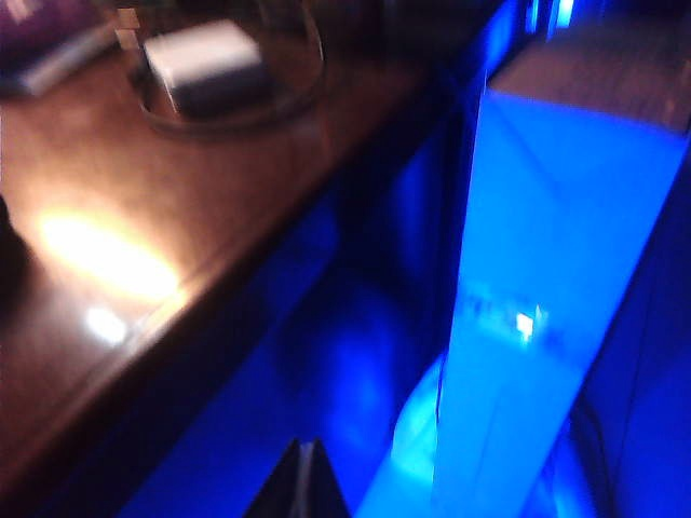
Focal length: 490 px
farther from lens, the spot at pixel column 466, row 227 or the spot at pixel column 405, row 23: the spot at pixel column 405, row 23
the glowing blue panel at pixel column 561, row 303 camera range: 35.4 cm
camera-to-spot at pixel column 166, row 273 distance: 24.3 cm
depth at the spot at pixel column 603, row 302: 33.4 cm
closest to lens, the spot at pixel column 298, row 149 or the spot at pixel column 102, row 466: the spot at pixel column 102, row 466
